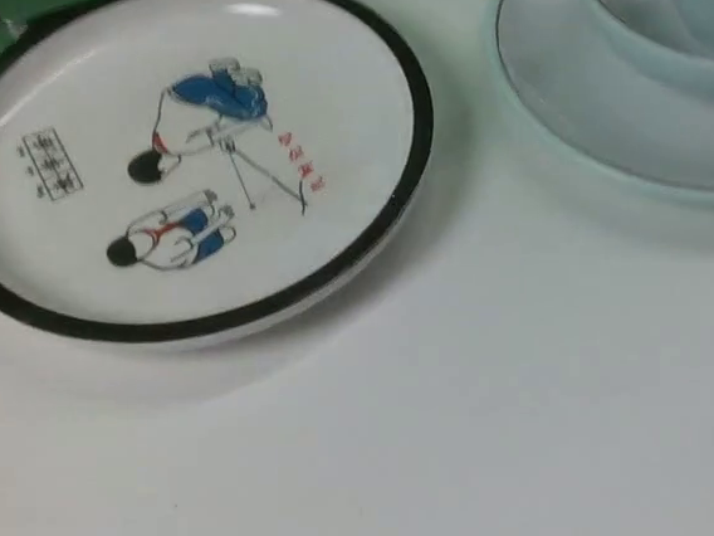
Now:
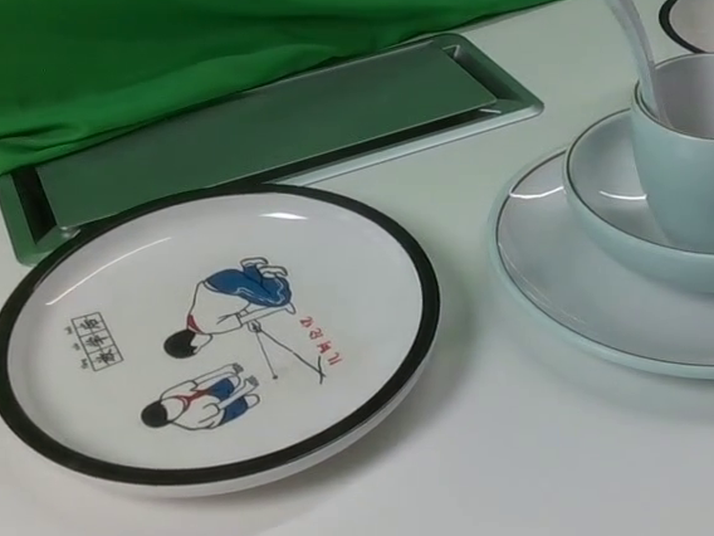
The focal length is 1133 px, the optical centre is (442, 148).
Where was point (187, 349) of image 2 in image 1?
[154, 173]
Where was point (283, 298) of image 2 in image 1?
[258, 110]
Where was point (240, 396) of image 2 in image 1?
[215, 230]
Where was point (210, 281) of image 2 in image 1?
[176, 89]
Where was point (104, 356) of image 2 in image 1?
[62, 183]
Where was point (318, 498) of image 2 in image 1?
[304, 346]
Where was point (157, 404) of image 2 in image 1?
[124, 239]
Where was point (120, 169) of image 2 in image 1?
out of view
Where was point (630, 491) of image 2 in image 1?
[644, 333]
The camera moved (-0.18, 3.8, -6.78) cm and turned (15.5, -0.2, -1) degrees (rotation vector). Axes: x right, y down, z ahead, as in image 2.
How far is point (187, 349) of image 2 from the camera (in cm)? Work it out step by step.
Match in image 1: (154, 173)
Lens distortion: small
Without the rotation = (154, 173) rotated by (-15.5, 0.2, 1) degrees = (143, 484)
Shift in y = 484 - 349 = 135 px
Pixels from centre = 484 - 148 = 336 px
Depth = (focal length * move down - pixels from centre * move ahead) / shift = (1133 * 3.8 - 336 * (-6.78)) / 135 = (4305.4 - (-2278.08)) / 135 = 6583.48 / 135 = 48.8 cm
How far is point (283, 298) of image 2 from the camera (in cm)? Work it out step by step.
Match in image 1: (258, 110)
Lens distortion: small
Without the rotation = (258, 110) rotated by (-15.5, 0.2, 1) degrees = (255, 418)
Shift in y = 418 - 298 = 120 px
Pixels from centre = 418 - 148 = 270 px
Depth = (focal length * move down - pixels from centre * move ahead) / shift = (1133 * 3.8 - 270 * (-6.78)) / 120 = (4305.4 - (-1830.6)) / 120 = 6136 / 120 = 51.1 cm
